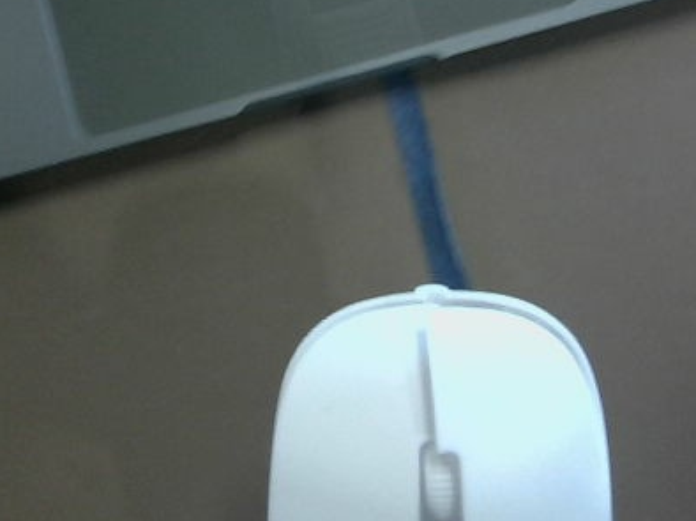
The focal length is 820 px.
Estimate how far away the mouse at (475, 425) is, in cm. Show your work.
Physical size ≈ 5.0 cm
Opposite edges: (274, 425), (605, 425)
Apparent size = 605 - 274 = 331 px
Depth = focal length * physical size / apparent size = 820 * 5.0 / 331 = 12.4 cm
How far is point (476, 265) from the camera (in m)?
0.206
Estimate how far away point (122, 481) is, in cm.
19.9
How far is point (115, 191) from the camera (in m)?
0.201
